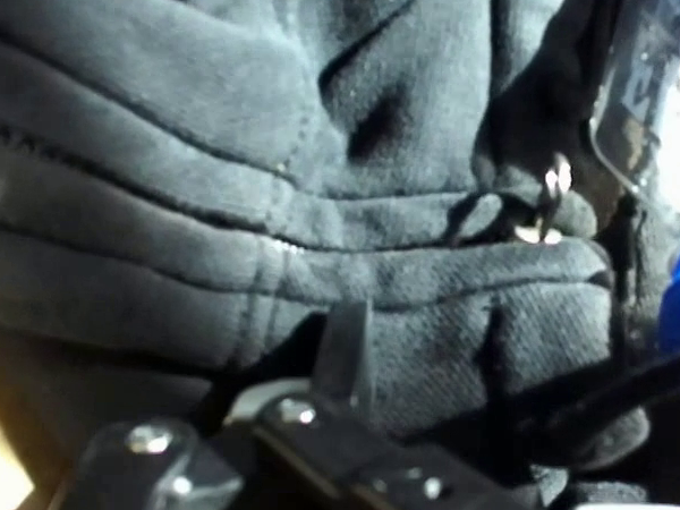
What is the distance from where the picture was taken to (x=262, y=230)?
0.483 feet

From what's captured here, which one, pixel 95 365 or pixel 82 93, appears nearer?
pixel 82 93

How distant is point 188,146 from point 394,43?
6.1 centimetres

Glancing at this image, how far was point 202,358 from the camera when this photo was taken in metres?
0.15

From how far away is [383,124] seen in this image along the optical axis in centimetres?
17.4

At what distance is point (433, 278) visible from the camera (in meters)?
0.16

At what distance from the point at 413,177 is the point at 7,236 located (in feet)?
0.25

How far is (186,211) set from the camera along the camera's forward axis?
13.9 centimetres

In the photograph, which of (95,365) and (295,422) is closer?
(295,422)

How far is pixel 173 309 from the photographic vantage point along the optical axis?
14.3cm

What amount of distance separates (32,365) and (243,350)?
3.7cm

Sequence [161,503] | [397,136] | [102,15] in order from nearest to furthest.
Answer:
[161,503] → [102,15] → [397,136]

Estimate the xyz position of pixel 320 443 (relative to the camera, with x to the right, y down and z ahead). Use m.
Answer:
(-0.002, 0.025, 0.109)

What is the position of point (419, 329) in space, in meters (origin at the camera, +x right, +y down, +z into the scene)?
(0.015, 0.014, 0.156)

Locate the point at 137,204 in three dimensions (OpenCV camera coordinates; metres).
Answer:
(-0.031, -0.008, 0.135)

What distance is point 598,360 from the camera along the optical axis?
6.25 inches

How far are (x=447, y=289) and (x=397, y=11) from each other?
2.59 inches

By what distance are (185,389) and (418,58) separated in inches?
3.27

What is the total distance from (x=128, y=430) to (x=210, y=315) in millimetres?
37

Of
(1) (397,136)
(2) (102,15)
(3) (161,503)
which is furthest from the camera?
(1) (397,136)

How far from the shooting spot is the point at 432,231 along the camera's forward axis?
16.7cm

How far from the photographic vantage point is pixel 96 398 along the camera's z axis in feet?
0.51

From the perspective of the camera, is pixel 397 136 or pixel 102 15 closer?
pixel 102 15
